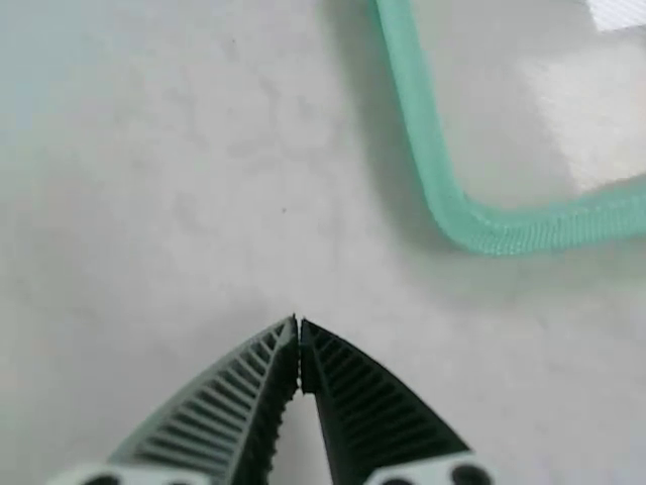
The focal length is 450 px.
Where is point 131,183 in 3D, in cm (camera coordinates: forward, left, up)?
(18.2, 7.6, 2.4)

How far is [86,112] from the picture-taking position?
18.9 centimetres

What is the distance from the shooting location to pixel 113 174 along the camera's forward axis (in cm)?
18.3

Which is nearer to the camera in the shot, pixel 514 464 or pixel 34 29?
pixel 514 464

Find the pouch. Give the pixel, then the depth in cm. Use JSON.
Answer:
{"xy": [475, 223], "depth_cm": 15.5}

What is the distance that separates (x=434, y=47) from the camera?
0.544ft

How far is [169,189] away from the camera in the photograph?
17.9 centimetres

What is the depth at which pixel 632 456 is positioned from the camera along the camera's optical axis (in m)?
0.136

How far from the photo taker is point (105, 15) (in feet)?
0.639

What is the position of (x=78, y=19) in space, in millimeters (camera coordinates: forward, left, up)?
(197, 106, 97)

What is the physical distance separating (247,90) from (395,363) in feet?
0.383

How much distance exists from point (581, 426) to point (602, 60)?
12.1 centimetres

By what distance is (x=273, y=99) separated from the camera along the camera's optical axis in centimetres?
17.7

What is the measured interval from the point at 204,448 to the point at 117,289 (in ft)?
0.360

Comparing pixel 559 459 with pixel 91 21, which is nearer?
pixel 559 459

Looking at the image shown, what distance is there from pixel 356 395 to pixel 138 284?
11.0cm

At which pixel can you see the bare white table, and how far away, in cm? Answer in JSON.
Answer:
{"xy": [152, 172], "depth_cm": 18.1}

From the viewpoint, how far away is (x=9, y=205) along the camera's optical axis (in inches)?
7.42
